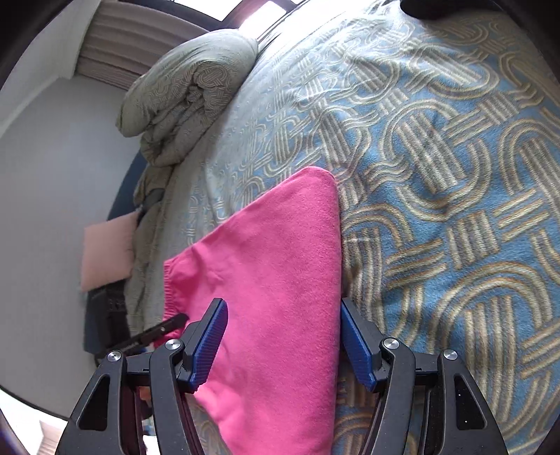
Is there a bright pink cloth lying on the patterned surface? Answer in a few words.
Yes, there is.

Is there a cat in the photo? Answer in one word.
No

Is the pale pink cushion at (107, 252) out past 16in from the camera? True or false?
true

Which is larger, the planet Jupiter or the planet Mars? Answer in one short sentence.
Jupiter is larger than Mars.

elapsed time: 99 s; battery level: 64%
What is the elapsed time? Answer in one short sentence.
The elapsed time is 99 seconds.

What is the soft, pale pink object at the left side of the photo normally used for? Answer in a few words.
Resting or leaning on

